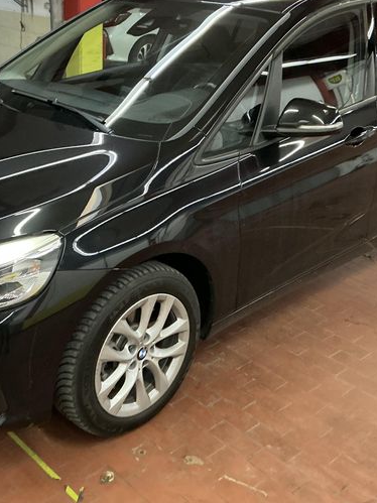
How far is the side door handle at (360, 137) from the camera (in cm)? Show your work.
Endpoints: (348, 145), (375, 126)
Physical size ≈ 15.2 cm
Size in the image = √((375 − 348)² + (145 − 126)²) = 33 px
Focal length ≈ 650 px
Depth = focal length × physical size / size in the image = 650 × 15.2 / 33 = 299.4 cm
